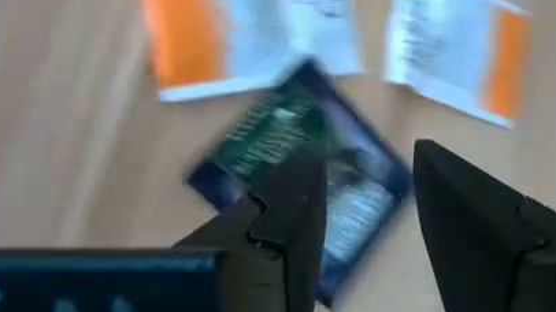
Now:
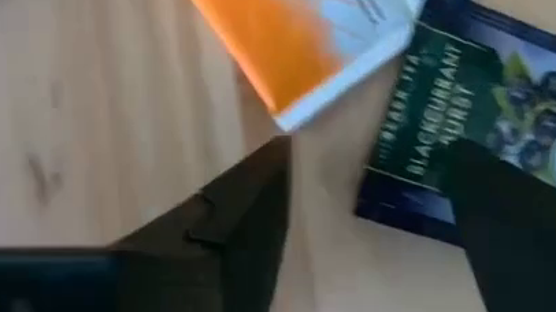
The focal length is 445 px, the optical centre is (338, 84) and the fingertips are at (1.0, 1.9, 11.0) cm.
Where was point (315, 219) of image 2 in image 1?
[154, 173]
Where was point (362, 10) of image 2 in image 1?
[256, 49]
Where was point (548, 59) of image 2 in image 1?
[362, 138]
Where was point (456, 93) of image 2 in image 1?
[292, 132]
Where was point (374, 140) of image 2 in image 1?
[220, 138]
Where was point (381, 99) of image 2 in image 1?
[238, 113]
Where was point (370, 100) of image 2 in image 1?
[233, 110]
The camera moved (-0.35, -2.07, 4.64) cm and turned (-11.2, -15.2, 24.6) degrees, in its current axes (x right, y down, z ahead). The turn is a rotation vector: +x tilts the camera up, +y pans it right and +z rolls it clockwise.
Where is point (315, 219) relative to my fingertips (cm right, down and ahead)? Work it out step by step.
Match in image 1: (154, 173)
Lens distortion: small
Corrected for the turn = (154, 173) rotated by (11.2, 15.2, -24.6) degrees = (312, 123)
Shift in y = 123 - 219 = -96 px
Pixels from centre = 123 - 84 = 39 px
Depth = (focal length · move down - pixels from centre · move ahead) / shift = (445 · (-2.07) - 39 · 4.64) / (-96) = (-921.15 - 180.96) / (-96) = -1102.11 / (-96) = 11.5 cm
Right of the camera = (x - centre x) · depth / focal length = (315 - 338) · 11.5 / 445 = -0.6 cm
Down from the camera = (y - centre y) · depth / focal length = (219 - 84) · 11.5 / 445 = 3.5 cm
From the fingertips = (right, down, depth) - fingertips = (-0.6, 3.5, 11.5) - (1.0, 1.9, 11.0) = (-1.6, 1.6, 0.5) cm
Would closing now pinch that exact spot? maybe
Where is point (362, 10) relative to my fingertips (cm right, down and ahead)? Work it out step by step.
Match in image 1: (256, 49)
Lens distortion: small
Corrected for the turn = (256, 49) rotated by (11.2, 15.2, -24.6) degrees = (345, -24)
Shift in y = -24 - 10 = -34 px
Pixels from centre = -24 - 84 = -108 px
Depth = (focal length · move down - pixels from centre · move ahead) / shift = (445 · (-2.07) - (-108) · 4.64) / (-34) = (-921.15 - (-501.12)) / (-34) = -420.03 / (-34) = 12.4 cm
Right of the camera = (x - centre x) · depth / focal length = (362 - 338) · 12.4 / 445 = 0.7 cm
Down from the camera = (y - centre y) · depth / focal length = (10 - 84) · 12.4 / 445 = -2.1 cm
From the fingertips = (right, down, depth) - fingertips = (0.7, -2.1, 12.4) - (1.0, 1.9, 11.0) = (-0.3, -4.0, 1.4) cm
Would closing now pinch that exact spot? no
